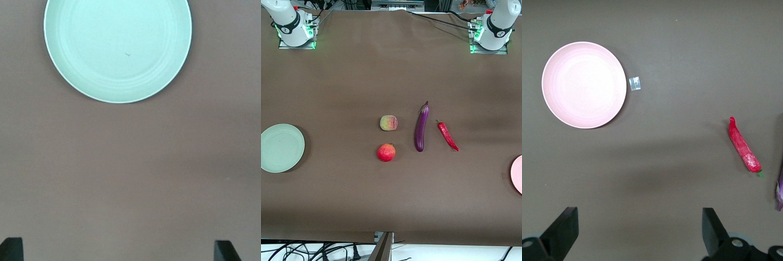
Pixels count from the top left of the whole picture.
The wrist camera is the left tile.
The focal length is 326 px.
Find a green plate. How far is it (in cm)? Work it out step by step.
Location: (118, 26)
Endpoints: (44, 26), (191, 26)
Span in the image = 191 − 44 = 147 px
Actual span ≈ 22.5 cm
Distance = focal length × actual span / span in the image = 326 × 22.5 / 147 = 49.9 cm
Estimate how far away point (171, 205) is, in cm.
61.5
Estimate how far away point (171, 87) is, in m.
0.549
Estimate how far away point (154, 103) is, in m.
0.557
